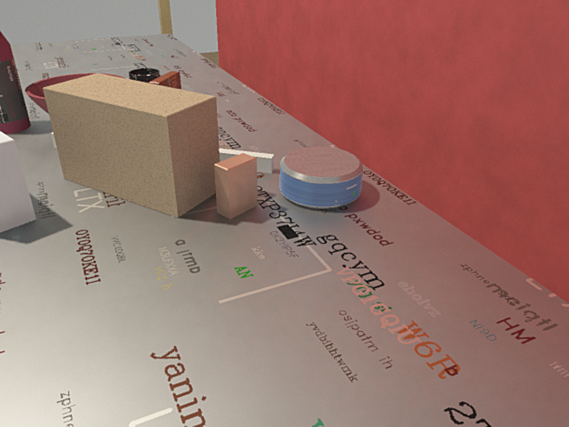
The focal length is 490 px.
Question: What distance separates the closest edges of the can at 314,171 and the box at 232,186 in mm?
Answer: About 30 millimetres

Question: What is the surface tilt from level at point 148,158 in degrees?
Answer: About 90 degrees

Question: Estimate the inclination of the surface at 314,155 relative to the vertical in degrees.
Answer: About 90 degrees

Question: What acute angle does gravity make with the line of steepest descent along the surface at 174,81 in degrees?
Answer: About 1 degree

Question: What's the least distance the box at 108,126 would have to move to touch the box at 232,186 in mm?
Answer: About 26 millimetres

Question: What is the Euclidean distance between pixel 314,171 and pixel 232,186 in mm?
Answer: About 83 millimetres

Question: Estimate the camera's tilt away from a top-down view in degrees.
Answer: About 60 degrees

